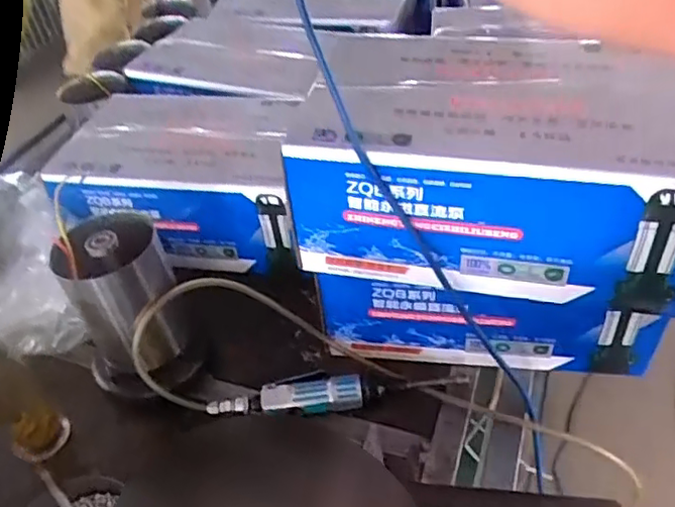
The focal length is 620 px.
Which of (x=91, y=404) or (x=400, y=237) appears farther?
(x=91, y=404)

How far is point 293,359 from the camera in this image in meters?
0.90

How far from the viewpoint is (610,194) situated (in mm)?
532

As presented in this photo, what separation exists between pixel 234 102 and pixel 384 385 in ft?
1.63

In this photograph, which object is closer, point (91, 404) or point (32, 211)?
point (91, 404)

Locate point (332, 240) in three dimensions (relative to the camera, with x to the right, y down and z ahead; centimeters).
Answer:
(-0.5, -1.3, 65.7)

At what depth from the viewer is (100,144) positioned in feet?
3.04

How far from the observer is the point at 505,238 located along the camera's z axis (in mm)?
595

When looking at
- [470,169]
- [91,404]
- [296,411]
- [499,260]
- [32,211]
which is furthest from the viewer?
[32,211]

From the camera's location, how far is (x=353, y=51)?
73.5 cm

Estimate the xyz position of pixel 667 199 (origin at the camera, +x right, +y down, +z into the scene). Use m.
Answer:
(0.277, -0.045, 0.520)

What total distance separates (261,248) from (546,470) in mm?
942

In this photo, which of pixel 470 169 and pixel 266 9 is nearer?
pixel 470 169

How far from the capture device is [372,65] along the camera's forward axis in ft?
2.44

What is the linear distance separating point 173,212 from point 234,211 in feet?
0.31

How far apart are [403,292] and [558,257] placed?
7.49 inches

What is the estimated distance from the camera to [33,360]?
2.717ft

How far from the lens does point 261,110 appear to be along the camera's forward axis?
0.97 meters

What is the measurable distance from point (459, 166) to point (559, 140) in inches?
3.79

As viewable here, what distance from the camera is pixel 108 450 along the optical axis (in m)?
0.82

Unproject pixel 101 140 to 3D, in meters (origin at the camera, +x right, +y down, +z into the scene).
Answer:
(-0.357, -0.170, 0.934)

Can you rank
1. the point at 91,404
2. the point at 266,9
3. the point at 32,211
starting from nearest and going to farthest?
the point at 91,404 → the point at 32,211 → the point at 266,9

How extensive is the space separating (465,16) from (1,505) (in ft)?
3.28
